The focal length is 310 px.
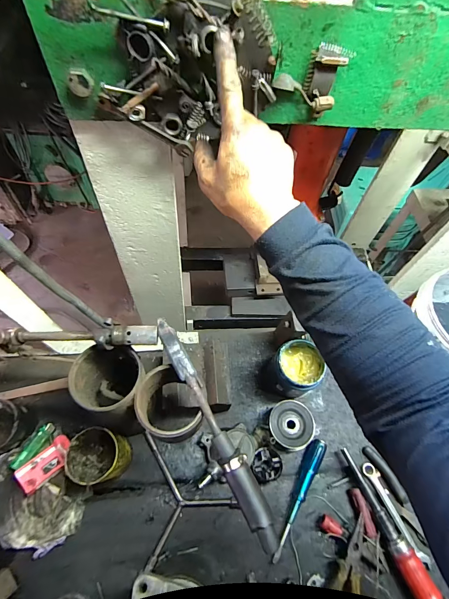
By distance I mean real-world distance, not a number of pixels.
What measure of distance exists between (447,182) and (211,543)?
1546 mm

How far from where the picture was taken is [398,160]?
81.9cm

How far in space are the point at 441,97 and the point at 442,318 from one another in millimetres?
445

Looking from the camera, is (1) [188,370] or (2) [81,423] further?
(2) [81,423]

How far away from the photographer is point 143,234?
58.9 cm

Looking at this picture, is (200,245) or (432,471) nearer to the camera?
(432,471)

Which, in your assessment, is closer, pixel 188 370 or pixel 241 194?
pixel 241 194

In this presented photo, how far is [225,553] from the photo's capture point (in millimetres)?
505

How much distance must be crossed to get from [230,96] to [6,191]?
1824mm

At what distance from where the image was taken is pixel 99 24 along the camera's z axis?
30.3 cm

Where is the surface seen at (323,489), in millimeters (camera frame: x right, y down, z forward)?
(176, 338, 555)

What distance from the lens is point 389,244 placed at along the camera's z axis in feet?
4.781

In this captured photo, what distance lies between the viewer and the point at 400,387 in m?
0.272

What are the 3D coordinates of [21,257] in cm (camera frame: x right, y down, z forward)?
(-26.1, -5.4, 40.3)

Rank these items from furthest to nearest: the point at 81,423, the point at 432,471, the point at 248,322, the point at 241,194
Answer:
the point at 248,322, the point at 81,423, the point at 241,194, the point at 432,471

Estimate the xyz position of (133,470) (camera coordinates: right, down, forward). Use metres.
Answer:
(-0.164, 0.307, 0.560)

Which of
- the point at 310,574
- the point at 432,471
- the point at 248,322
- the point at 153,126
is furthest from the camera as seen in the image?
the point at 248,322

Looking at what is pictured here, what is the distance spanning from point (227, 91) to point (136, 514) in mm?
616

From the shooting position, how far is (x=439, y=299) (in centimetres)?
63.3

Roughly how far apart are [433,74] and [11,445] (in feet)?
2.583

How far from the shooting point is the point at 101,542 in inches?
19.86

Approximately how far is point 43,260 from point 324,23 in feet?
6.110

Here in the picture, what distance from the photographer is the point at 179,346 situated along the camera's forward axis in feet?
1.305
